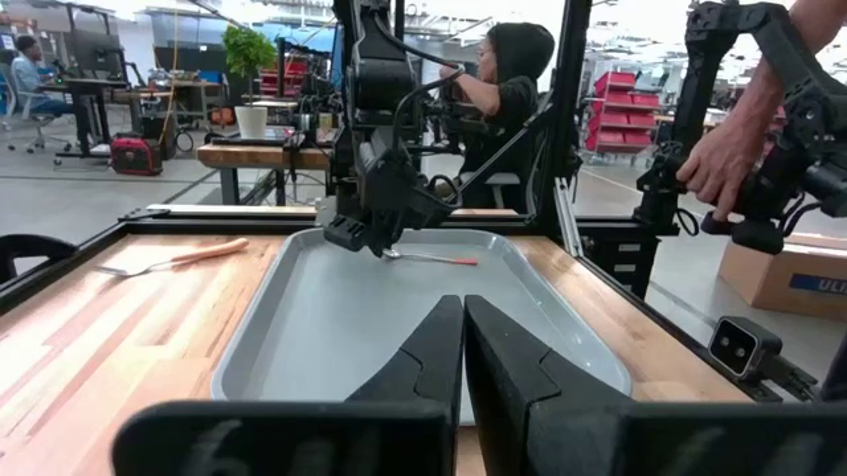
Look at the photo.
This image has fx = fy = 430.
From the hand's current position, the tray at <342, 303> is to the left.
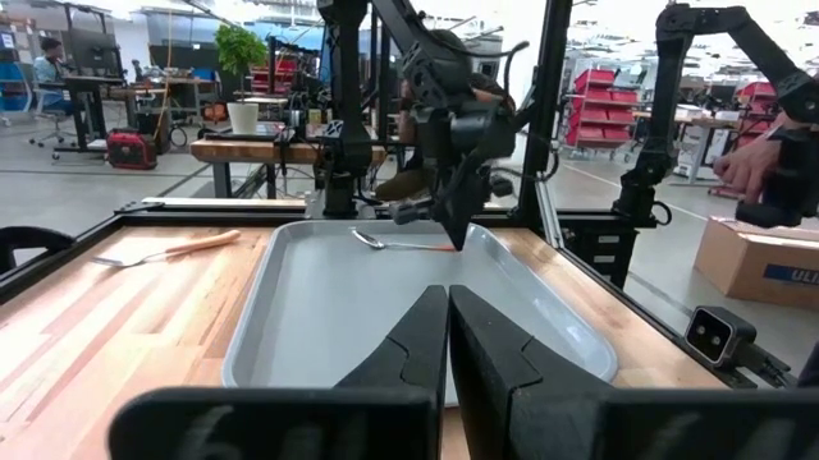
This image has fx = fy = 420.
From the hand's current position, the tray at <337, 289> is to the left.
